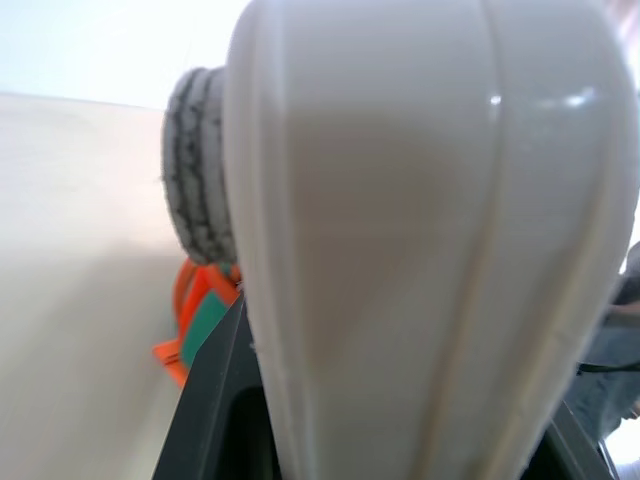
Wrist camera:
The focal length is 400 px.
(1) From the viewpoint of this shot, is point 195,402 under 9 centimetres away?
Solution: yes
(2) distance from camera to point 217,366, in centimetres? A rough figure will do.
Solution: 6 centimetres
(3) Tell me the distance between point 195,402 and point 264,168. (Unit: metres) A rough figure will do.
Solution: 0.04 metres
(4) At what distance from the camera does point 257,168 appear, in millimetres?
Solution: 56 millimetres
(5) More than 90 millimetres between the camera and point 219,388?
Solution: no
